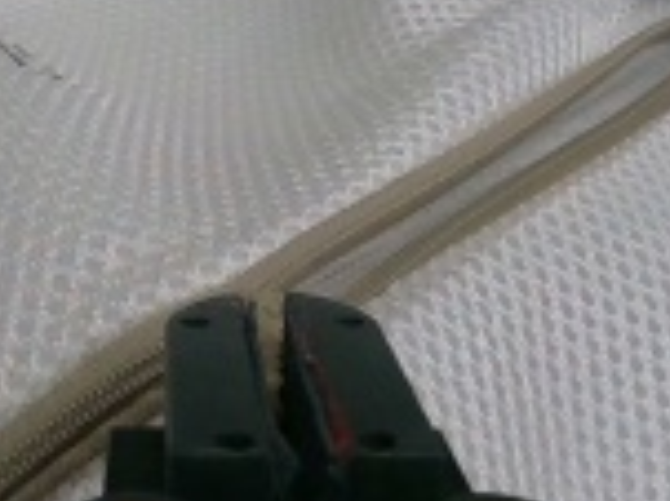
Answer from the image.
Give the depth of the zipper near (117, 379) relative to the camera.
I'd estimate 13.1 centimetres.
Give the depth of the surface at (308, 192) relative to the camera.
I'd estimate 17.2 centimetres.
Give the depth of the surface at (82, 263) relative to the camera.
I'd estimate 15.1 centimetres.
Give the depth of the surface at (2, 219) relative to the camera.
I'd estimate 16.4 centimetres.
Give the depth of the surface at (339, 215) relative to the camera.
I'd estimate 16.9 centimetres.
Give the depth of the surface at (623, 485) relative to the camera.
I'd estimate 16.8 centimetres.
